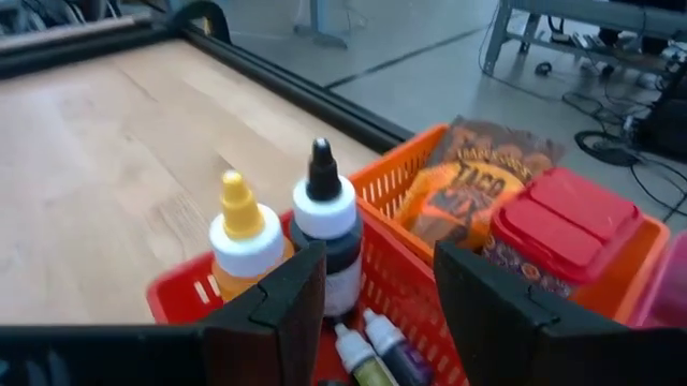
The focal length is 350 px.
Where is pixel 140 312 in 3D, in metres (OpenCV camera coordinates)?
(-0.126, 0.073, 0.211)

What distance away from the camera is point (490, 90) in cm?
228.6

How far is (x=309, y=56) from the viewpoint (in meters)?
2.714

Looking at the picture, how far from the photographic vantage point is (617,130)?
1913mm

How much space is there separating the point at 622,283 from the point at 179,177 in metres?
0.322

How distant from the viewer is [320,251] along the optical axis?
0.096 metres

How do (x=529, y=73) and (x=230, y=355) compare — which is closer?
(x=230, y=355)

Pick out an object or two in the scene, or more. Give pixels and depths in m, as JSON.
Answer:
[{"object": "red-lidded jar", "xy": [558, 227], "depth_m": 0.150}, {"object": "taco packet", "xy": [463, 193], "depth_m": 0.226}]

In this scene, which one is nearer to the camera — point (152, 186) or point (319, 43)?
point (152, 186)

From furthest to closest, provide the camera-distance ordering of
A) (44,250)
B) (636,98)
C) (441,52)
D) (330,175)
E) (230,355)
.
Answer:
(441,52), (636,98), (44,250), (330,175), (230,355)

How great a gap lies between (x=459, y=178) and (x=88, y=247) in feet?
0.886

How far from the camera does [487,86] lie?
234.0 cm

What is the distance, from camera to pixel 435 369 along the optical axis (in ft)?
0.580

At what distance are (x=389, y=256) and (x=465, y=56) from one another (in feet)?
9.599

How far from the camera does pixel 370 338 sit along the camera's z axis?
0.609 feet

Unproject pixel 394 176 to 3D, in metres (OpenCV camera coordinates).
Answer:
(0.034, -0.013, 0.241)

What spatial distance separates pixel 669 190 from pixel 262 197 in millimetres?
1987

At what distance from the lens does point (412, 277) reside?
0.567ft
